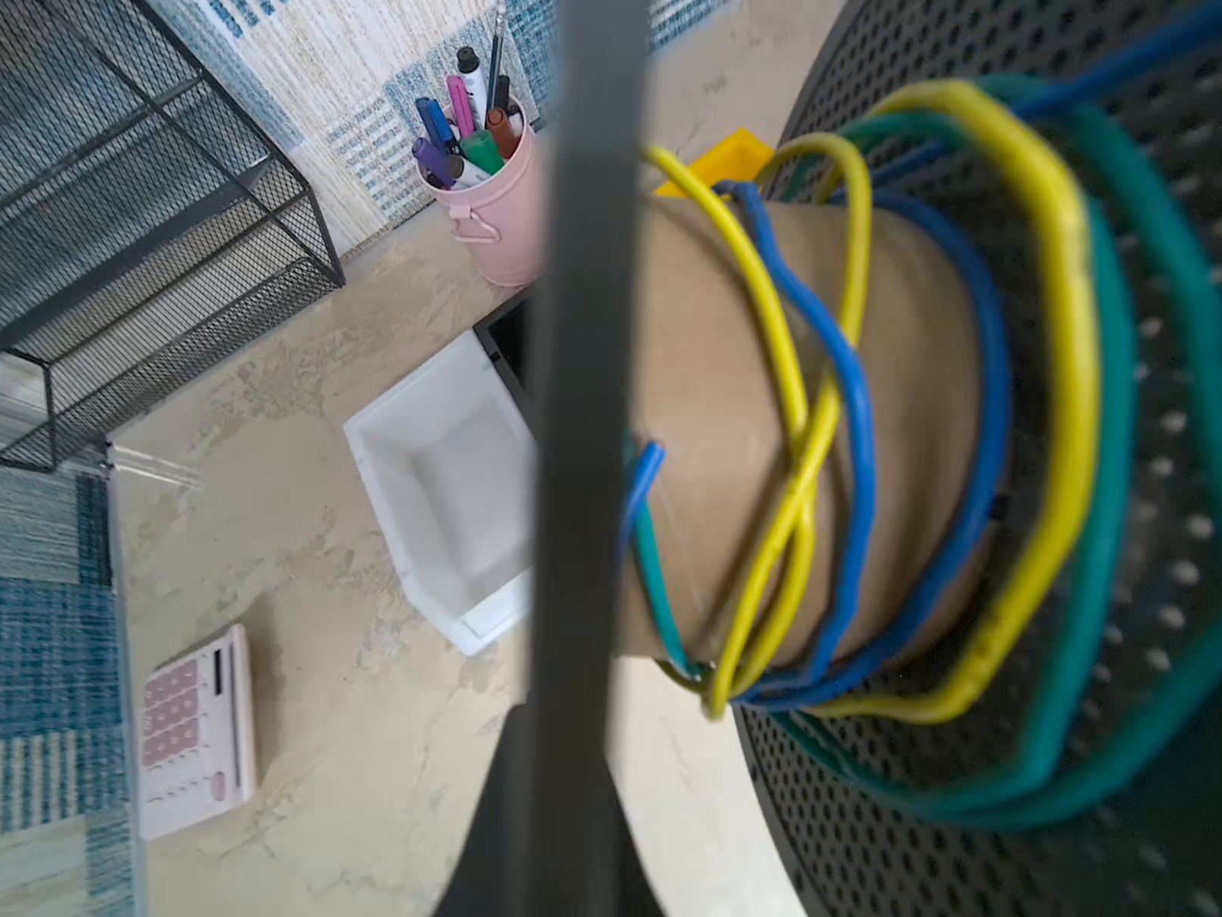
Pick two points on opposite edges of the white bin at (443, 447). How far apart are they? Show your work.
Actual size ~ 18.6 cm
Edges: (414, 371), (510, 626)
Size in the image = sqrt((510 - 414)**2 + (626 - 371)**2) = 272 px
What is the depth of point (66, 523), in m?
0.570
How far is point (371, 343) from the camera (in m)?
0.516
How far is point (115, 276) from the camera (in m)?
0.464
